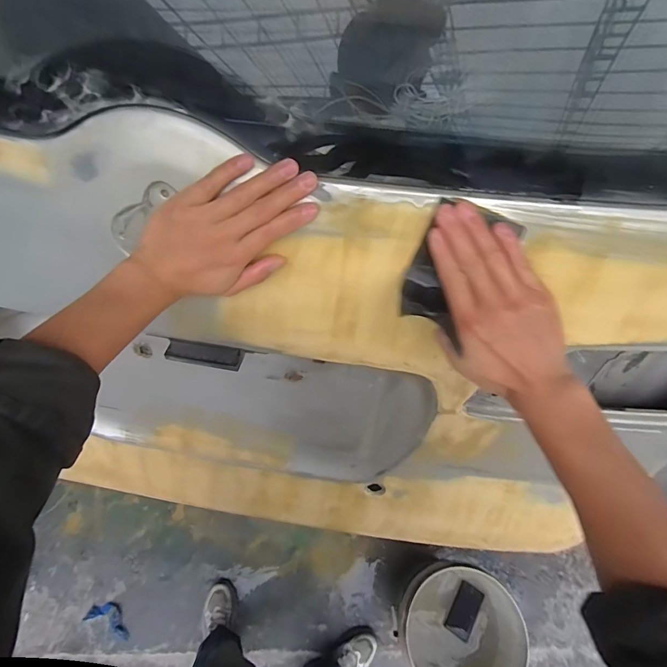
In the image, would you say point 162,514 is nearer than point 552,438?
No

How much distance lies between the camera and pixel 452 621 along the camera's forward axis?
109.7 cm

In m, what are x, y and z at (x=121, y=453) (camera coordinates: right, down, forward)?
(-0.403, 0.230, 0.744)

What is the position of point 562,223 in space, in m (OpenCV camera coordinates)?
(0.193, -0.092, 0.329)

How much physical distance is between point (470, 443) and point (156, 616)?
52.38 inches

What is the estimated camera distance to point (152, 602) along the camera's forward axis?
1295 millimetres

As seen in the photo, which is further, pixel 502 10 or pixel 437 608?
pixel 502 10

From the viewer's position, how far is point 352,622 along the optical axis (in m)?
1.29

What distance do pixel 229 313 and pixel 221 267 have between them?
0.09m

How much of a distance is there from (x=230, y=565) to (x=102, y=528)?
0.48 m

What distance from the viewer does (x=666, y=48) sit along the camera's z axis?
1442 mm

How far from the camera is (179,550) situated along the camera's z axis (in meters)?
1.37

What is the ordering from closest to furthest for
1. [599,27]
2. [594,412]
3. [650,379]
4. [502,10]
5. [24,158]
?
1. [594,412]
2. [24,158]
3. [650,379]
4. [599,27]
5. [502,10]

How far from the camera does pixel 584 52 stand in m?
1.61

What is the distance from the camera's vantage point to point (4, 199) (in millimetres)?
394

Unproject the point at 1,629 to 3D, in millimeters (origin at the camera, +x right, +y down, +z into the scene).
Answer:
(-196, 175, 229)

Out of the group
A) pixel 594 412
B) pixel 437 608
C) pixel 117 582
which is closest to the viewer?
pixel 594 412

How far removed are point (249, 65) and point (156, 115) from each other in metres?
1.95

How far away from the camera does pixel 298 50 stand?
6.211 feet

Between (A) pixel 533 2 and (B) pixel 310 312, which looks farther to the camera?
(A) pixel 533 2

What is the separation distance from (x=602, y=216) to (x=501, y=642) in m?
1.17

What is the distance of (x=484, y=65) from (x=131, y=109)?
2.14m

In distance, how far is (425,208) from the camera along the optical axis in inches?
12.90
